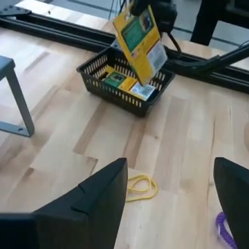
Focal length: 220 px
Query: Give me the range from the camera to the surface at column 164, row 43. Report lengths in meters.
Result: Approx. 0.606 meters.
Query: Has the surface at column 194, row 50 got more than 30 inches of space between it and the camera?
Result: No.
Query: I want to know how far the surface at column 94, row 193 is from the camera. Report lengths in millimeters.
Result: Approx. 69 millimeters.
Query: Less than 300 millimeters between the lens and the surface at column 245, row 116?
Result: No.
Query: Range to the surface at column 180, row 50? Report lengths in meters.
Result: Approx. 0.535 meters.
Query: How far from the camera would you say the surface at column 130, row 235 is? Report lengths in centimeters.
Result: Approx. 28.2 centimeters.
